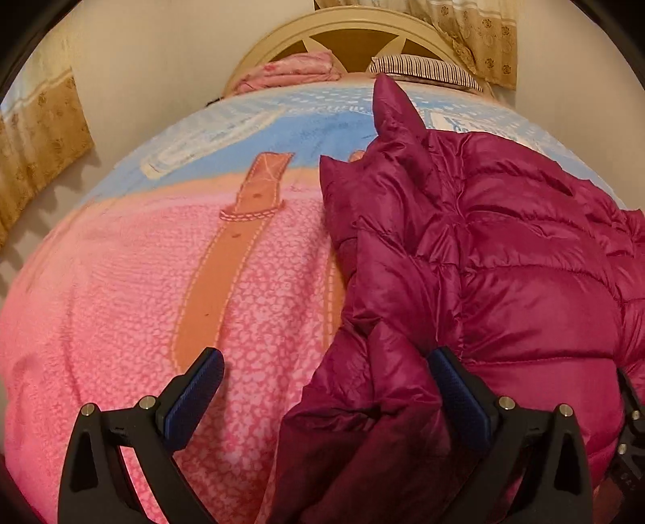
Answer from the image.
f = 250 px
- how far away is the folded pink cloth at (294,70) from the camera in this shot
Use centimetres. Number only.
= 92.8
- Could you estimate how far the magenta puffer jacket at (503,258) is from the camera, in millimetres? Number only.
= 103
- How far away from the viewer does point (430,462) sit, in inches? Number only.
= 2.6
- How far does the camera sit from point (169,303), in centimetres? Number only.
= 14.7
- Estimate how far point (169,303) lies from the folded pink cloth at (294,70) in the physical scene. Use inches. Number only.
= 52.2
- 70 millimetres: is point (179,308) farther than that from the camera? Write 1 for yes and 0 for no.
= 1
